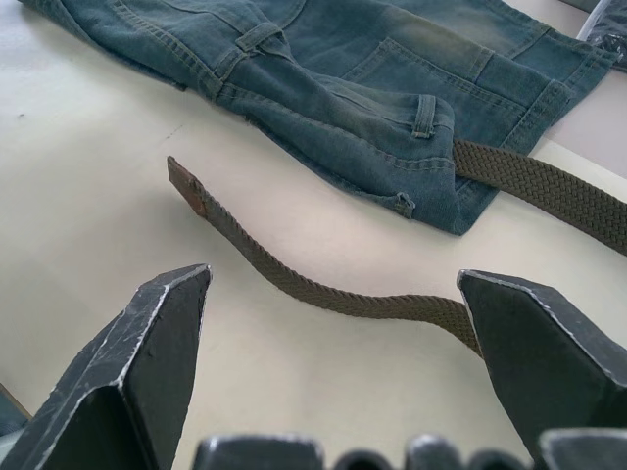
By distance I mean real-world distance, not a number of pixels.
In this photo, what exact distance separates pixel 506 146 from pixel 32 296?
326mm

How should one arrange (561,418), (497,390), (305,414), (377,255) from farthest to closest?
1. (377,255)
2. (305,414)
3. (497,390)
4. (561,418)

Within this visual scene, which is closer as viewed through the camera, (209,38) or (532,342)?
(532,342)

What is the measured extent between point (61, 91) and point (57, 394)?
1.003 feet

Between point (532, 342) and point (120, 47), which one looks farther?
point (120, 47)

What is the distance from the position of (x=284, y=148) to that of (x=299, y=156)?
1.3 centimetres

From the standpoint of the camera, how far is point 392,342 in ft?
0.708

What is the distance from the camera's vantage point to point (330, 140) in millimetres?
266

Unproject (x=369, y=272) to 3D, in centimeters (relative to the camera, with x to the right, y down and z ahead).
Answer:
(3.4, 2.3, 23.3)

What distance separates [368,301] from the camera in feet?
0.692

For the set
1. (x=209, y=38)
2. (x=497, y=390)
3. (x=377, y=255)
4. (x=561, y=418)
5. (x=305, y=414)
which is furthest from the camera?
(x=209, y=38)

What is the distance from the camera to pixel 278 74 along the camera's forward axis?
30.4 centimetres

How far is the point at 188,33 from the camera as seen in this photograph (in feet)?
0.991

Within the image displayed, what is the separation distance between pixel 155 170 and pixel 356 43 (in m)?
0.202

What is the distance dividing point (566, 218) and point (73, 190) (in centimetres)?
32.8

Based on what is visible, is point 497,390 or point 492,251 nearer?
point 497,390

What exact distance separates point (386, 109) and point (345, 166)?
0.075 metres

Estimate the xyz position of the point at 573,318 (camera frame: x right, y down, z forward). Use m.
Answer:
(0.046, 0.015, 0.068)

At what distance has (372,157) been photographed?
26.7cm

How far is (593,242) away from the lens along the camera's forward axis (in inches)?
10.24

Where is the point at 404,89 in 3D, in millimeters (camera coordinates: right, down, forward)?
(74, -119, 314)

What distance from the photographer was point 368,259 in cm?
23.7

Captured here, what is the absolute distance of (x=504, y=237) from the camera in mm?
254
